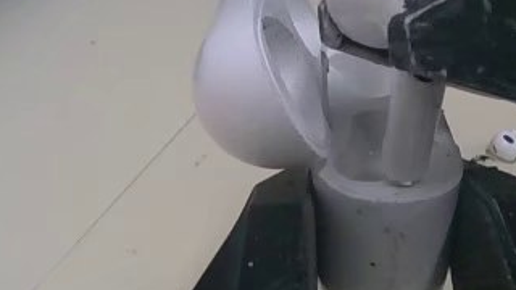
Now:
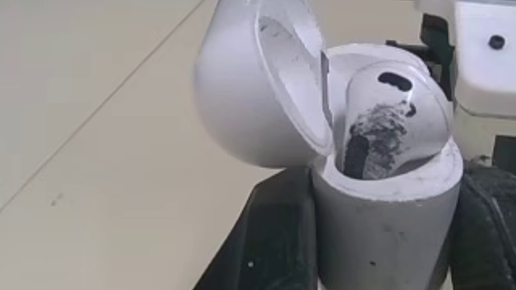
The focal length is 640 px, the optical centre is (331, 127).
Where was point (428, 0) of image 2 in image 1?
moved
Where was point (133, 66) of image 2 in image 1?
hidden
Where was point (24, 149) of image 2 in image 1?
[157, 99]
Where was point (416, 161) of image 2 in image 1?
moved
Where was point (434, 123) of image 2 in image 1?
moved
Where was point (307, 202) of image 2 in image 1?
on the gripper
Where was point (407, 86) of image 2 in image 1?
moved
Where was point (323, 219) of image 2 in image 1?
on the gripper
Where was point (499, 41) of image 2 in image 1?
moved
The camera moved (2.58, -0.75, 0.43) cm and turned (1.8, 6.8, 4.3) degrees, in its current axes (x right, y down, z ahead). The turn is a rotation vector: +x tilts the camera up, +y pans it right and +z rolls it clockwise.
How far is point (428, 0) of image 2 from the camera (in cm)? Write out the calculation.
Match in image 1: it moved, so can't triangulate
Estimated depth ≈ 28.3 cm
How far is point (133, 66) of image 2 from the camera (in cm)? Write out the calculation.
Match in image 1: hidden, so can't triangulate
Estimated depth ≈ 46.8 cm
